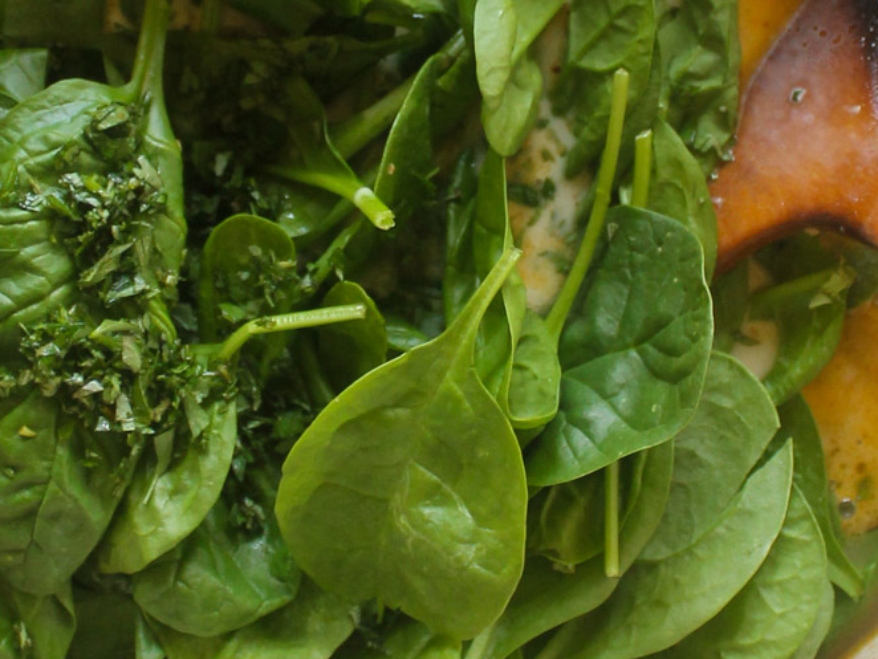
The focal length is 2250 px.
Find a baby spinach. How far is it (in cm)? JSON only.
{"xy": [60, 320], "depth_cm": 35.2}
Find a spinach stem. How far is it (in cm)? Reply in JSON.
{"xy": [596, 208], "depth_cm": 37.3}
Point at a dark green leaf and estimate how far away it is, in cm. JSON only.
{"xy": [413, 487], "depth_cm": 35.8}
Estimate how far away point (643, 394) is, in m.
0.363
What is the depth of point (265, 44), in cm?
38.6
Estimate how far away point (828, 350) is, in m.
0.393
